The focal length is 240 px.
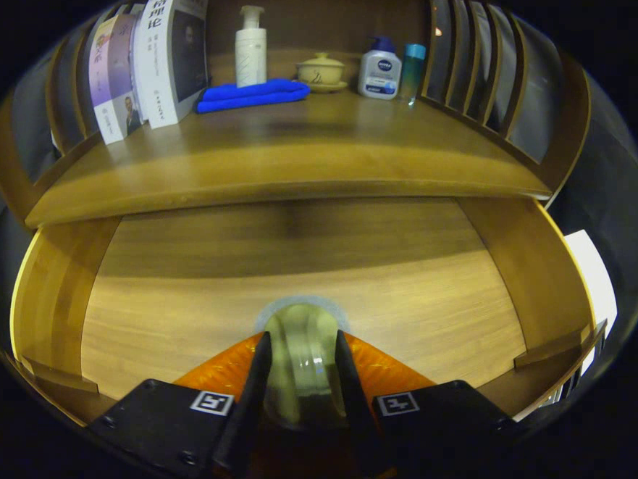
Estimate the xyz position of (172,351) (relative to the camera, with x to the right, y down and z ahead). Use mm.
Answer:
(-117, 103, 144)

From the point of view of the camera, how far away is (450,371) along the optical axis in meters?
0.144

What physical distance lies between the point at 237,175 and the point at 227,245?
11.6 cm

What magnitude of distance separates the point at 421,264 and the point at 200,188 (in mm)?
202

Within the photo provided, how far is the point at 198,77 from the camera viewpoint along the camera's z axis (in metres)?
0.222

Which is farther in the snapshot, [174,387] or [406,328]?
[406,328]

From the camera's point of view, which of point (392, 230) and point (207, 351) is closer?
point (207, 351)

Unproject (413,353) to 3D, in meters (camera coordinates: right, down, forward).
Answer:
(0.076, 0.103, 0.157)

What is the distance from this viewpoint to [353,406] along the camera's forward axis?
6.6cm

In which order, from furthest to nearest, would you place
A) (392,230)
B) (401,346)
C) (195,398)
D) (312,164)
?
1. (392,230)
2. (401,346)
3. (312,164)
4. (195,398)

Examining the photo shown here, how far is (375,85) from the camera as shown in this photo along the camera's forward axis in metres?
0.270

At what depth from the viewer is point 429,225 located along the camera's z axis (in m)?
0.255

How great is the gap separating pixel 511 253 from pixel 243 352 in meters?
0.276

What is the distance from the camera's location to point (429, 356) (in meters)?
0.155

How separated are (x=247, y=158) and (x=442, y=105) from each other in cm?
35.8

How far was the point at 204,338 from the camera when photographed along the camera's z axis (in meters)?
0.156

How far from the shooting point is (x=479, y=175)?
150 millimetres
